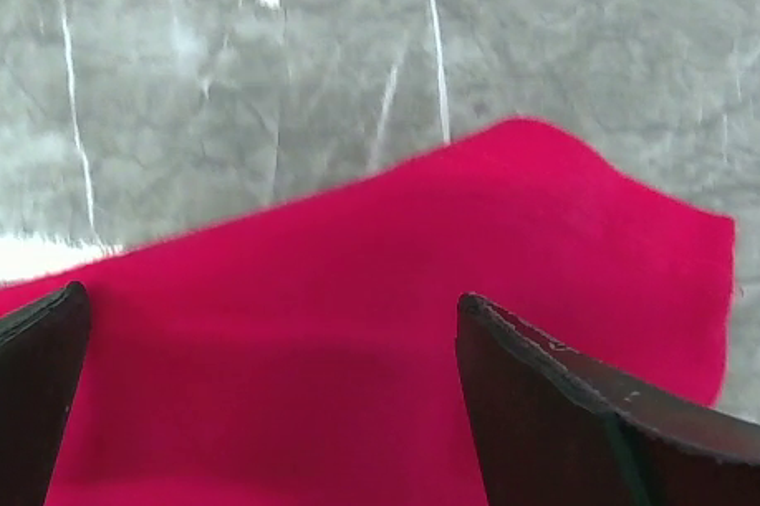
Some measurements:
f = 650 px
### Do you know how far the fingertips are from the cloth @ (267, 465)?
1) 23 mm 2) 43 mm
2) 43 mm

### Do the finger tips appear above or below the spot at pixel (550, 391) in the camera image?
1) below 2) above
2) above

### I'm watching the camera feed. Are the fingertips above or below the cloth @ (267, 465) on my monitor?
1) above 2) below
1) above

